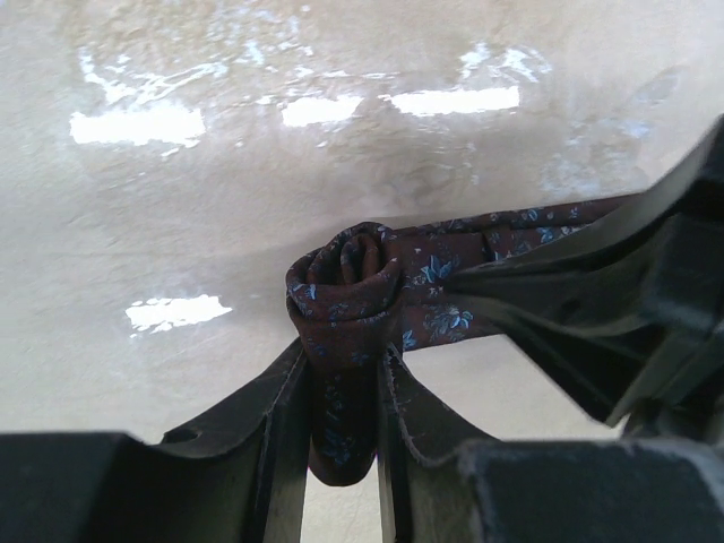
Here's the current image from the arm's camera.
Query: From the camera, how far is the surface at 106,284? Answer in centimeters. Round it. Number only.
Result: 19
Query: From the camera, how far is the surface at 326,96? Answer in centimeters. Round it. Number only.
Result: 19
Query: From the camera, how far is the surface at 14,177? Answer in centimeters. Round it. Number only.
Result: 18
Query: From the camera, how far is the surface at 220,344? Answer in centimeters. Round it. Number only.
Result: 21
Query: From the camera, how far is the surface at 537,256? Answer in centimeters. Round it. Number only.
Result: 15
Query: From the camera, how far is the surface at 648,246? Answer in centimeters. Round it. Number only.
Result: 10
Query: Along the viewing direction, how far away is the surface at 605,119? Answer in centimeters. Round it. Number only.
Result: 22
Query: If you measured straight from the surface at 106,284 to the surface at 220,344 with a ruler, what would you get? Answer in centimeters. Round it. Number only.
Result: 6
